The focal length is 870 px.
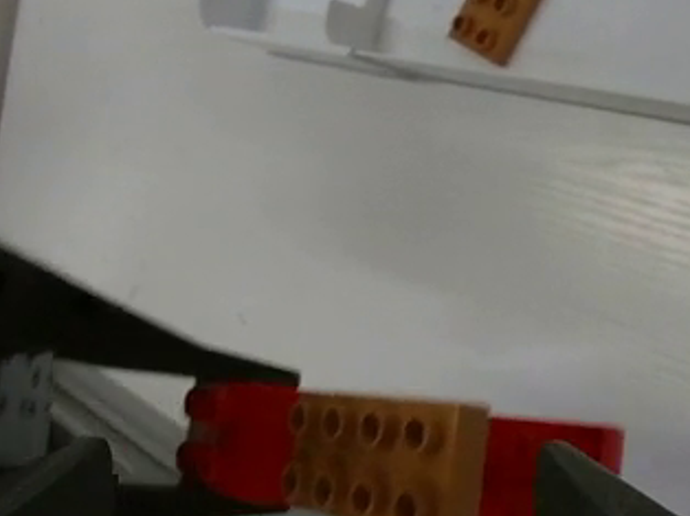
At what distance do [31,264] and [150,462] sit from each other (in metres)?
0.39

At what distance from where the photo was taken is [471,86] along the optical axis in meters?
0.41

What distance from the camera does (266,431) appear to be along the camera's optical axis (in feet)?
0.76

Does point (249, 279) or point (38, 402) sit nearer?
point (38, 402)

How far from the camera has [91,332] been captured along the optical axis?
22.5cm

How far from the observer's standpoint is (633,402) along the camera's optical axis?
0.34 m

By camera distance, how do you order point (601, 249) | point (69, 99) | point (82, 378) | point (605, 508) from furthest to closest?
point (69, 99)
point (82, 378)
point (601, 249)
point (605, 508)

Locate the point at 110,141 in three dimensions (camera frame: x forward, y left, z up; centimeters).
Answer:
(64.8, 17.2, 8.4)

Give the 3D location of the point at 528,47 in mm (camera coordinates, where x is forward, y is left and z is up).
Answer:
(390, -81, 92)

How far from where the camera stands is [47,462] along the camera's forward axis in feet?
0.41

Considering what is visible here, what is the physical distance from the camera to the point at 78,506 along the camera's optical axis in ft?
0.42

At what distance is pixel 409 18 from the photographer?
1.449ft

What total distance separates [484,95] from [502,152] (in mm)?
30

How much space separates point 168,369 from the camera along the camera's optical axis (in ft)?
0.80

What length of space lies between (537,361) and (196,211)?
0.27 metres

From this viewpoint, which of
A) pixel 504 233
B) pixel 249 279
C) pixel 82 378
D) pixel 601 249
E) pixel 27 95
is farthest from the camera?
pixel 27 95

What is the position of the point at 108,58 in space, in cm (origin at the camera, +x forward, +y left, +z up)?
(66.0, 17.6, 14.7)

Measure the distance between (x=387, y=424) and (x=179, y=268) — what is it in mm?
395

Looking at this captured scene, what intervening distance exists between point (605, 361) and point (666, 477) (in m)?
0.05

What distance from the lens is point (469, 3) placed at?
0.40 meters

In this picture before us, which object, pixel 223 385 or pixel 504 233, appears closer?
pixel 223 385

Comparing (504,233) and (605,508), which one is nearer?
(605,508)

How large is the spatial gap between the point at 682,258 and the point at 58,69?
54.7 cm
